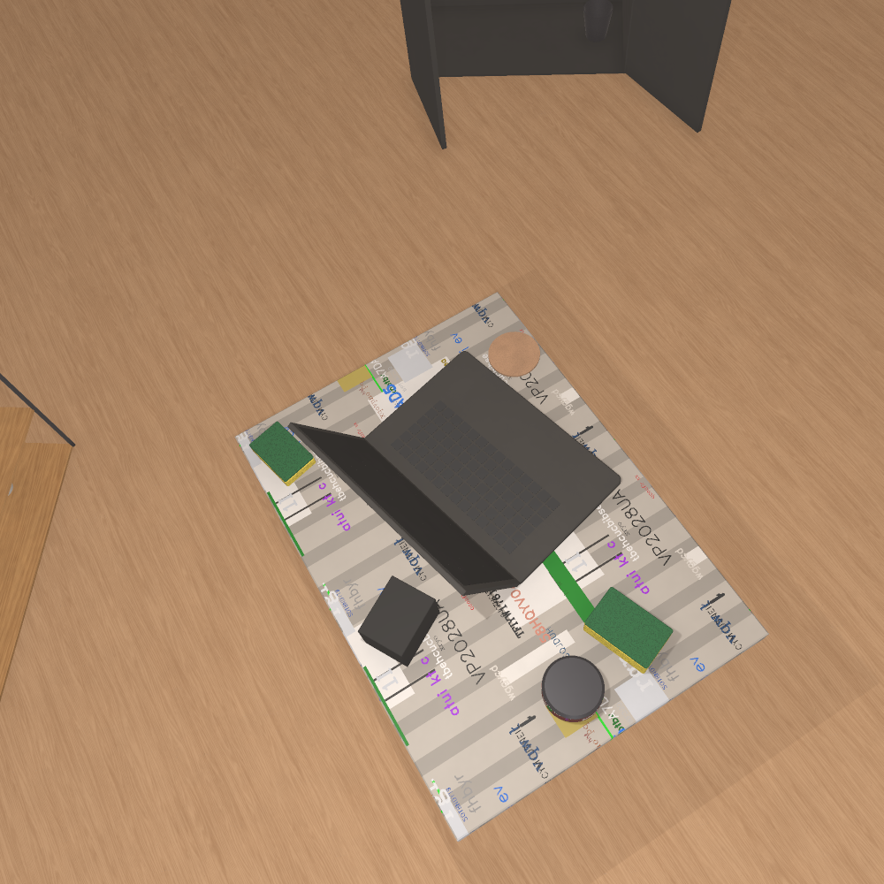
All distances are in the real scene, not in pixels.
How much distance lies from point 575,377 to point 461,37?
4.095 ft

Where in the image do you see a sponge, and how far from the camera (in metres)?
(282,453), 1.388 metres

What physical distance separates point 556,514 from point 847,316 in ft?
4.048

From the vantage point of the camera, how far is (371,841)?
5.611 ft

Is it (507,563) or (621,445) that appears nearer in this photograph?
(507,563)

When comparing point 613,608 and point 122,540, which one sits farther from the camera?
point 122,540

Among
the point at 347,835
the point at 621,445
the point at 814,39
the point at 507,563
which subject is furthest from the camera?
the point at 814,39

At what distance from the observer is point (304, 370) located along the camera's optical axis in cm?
220.5

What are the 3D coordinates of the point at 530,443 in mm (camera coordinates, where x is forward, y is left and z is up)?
(1372, -140, -2)

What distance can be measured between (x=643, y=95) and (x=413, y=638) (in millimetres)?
1933

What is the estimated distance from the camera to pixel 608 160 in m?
2.422

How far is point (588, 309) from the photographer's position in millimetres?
2211

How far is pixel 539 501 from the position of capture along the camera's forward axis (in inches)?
52.21

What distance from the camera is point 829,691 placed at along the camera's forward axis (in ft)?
5.767

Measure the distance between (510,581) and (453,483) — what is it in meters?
0.190

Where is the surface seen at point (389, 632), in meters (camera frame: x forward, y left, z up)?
(1.200, 0.072, -0.262)

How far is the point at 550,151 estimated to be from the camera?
2.455 m

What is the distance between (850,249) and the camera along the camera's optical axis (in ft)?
7.289
